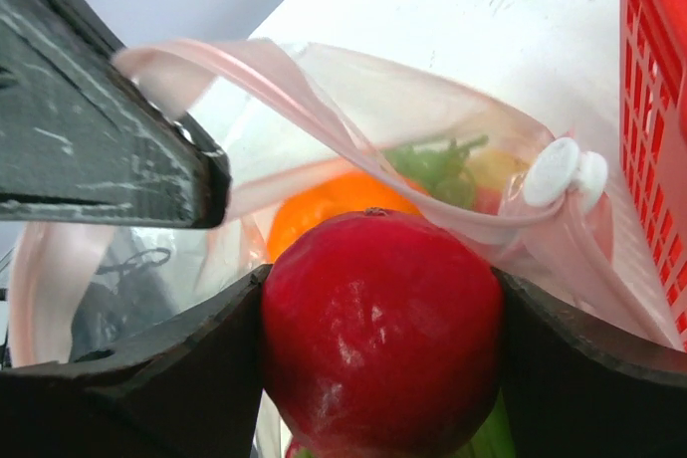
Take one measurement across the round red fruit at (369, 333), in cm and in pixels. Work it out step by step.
Actual size ≈ 6.0 cm
Edges: (263, 333), (499, 333)
Size in pixels = 499 − 263 = 236 px
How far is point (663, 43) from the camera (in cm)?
13.2
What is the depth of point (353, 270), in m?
0.098
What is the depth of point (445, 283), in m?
0.100
